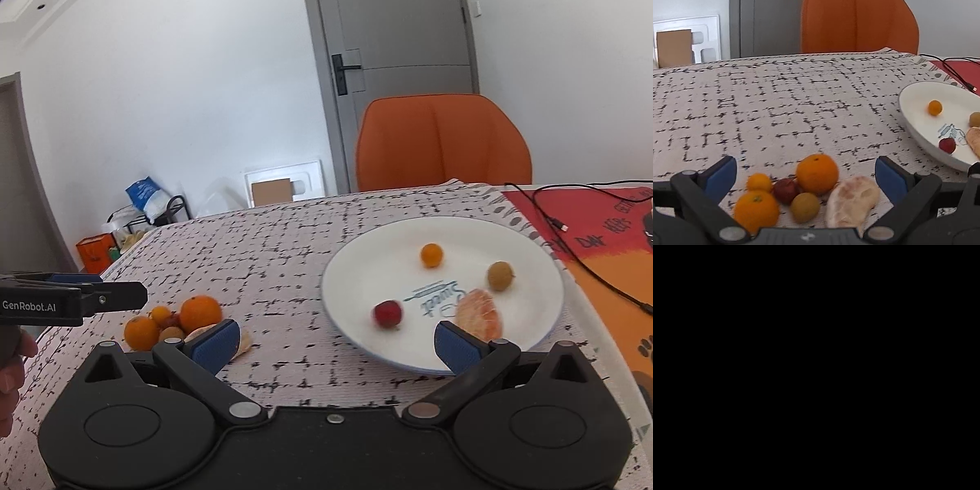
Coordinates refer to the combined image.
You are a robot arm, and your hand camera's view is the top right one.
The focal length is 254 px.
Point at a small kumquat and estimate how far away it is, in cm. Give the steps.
Pixel: (759, 182)
Edges: (746, 181), (772, 184)
Apparent size = sqrt((772 - 746)^2 + (184 - 181)^2) = 26 px
Actual size: about 2.4 cm
Distance from the camera = focal length * actual size / apparent size = 254 * 2.4 / 26 = 23.4 cm
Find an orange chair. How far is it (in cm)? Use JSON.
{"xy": [858, 16], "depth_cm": 84.1}
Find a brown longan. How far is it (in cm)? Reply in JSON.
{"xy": [804, 207], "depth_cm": 20.7}
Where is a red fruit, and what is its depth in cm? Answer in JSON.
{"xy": [787, 190], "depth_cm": 22.0}
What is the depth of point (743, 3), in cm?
153.2
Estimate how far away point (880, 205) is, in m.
0.231
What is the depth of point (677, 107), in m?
0.333
